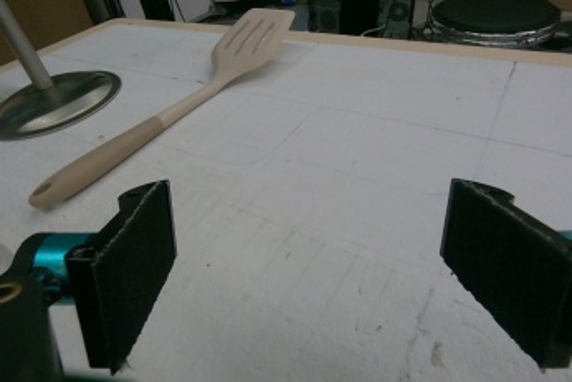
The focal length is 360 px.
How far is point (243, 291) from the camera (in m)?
0.185
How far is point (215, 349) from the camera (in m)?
0.164
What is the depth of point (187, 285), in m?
0.193
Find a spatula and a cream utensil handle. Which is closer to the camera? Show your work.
Spatula: at (248, 45), depth ≈ 37.0 cm
Cream utensil handle: at (96, 162), depth ≈ 26.9 cm
Depths: 26.9 < 37.0
Closer: cream utensil handle
